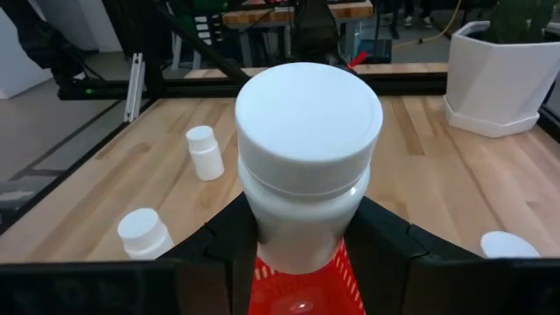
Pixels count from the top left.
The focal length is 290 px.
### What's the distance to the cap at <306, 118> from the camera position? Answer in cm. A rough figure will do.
6 cm.

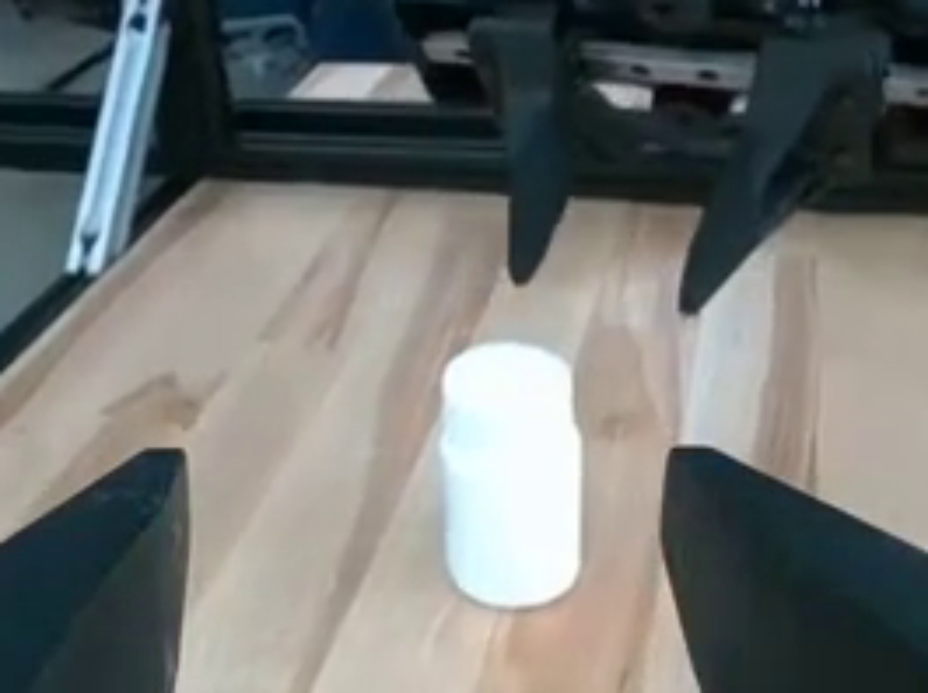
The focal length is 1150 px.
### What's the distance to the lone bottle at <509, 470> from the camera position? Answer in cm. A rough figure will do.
31 cm.

